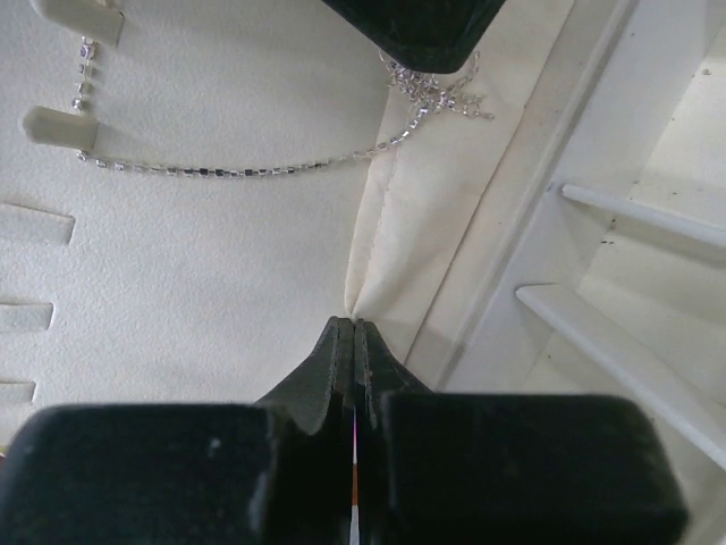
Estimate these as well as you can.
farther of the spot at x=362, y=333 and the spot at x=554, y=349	the spot at x=554, y=349
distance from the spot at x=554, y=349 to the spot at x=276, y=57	150 millimetres
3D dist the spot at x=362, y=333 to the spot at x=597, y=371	103 millimetres
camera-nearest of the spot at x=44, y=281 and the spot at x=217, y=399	the spot at x=44, y=281
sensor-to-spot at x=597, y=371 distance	170 millimetres
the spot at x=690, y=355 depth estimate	149 millimetres
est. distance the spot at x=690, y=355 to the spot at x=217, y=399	160 millimetres
